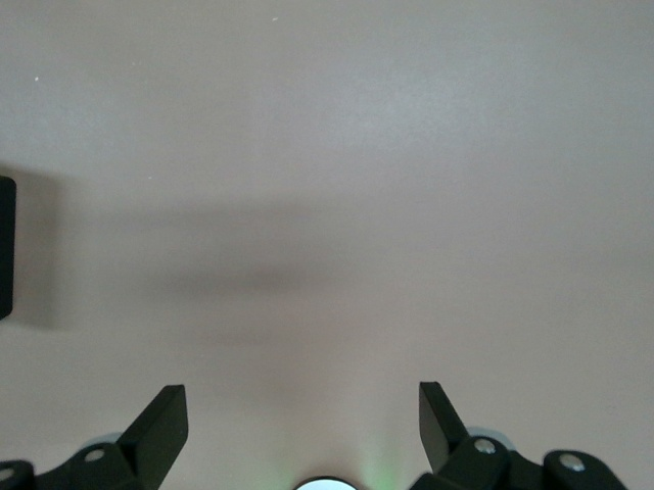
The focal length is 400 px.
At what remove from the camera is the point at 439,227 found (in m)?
0.59

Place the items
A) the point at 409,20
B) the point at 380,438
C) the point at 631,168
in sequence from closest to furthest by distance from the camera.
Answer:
the point at 409,20
the point at 631,168
the point at 380,438

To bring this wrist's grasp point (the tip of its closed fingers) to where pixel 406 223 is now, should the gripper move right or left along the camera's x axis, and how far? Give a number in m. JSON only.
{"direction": "right", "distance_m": 0.124}

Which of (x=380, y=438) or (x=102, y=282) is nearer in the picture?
(x=102, y=282)

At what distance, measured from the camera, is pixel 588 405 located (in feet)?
2.13

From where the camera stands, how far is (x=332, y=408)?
2.173ft

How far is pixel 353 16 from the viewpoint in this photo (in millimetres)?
523

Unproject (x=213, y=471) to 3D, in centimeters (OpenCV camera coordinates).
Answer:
(-20.7, 39.9, 69.6)

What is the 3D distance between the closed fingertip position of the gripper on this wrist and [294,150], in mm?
449

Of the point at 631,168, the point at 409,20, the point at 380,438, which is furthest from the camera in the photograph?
the point at 380,438

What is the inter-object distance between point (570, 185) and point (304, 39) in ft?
1.41

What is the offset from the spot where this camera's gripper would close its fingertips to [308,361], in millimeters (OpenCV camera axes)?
(-24, 128, 479)

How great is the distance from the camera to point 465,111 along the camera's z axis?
1.798ft

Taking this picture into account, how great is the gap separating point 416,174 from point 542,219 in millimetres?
200

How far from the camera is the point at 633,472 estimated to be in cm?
67.9

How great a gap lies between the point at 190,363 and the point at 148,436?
0.57m

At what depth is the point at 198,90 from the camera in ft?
1.80

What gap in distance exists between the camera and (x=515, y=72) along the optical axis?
0.54 m

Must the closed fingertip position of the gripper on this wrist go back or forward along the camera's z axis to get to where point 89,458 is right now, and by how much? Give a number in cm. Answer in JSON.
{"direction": "back", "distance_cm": 6.2}

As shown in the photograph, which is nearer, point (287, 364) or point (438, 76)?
point (438, 76)

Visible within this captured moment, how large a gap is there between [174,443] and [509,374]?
2.058 ft

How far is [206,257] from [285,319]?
0.507ft

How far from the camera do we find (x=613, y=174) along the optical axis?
22.17 inches

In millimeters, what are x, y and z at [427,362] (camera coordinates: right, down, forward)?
(159, 189, 639)

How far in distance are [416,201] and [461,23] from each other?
0.797 feet

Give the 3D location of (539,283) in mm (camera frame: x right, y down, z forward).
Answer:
(322, 56, 604)
